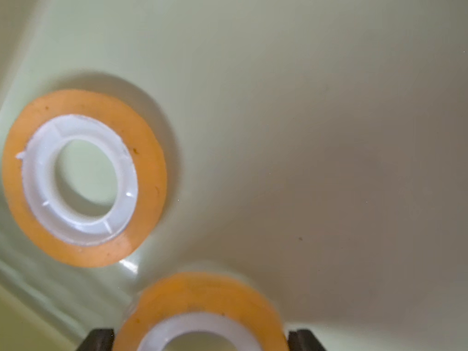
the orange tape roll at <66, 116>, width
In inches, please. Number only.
2.2
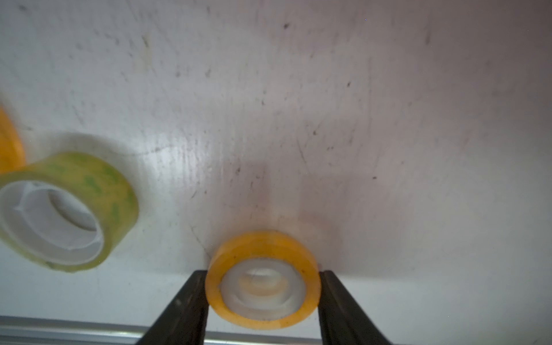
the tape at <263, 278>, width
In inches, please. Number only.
2.0
